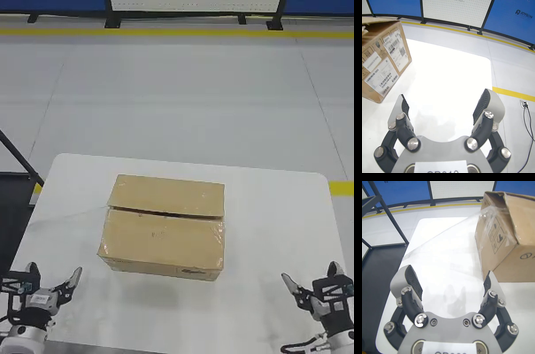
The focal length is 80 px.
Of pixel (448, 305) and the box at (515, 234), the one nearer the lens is the box at (515, 234).
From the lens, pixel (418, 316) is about 0.061 m away.
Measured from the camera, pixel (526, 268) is 0.166 m away.
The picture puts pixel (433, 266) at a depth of 0.294 m.
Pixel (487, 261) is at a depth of 0.226 m.
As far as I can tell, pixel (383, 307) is 0.415 m from the camera.
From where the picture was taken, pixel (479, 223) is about 0.295 m away.
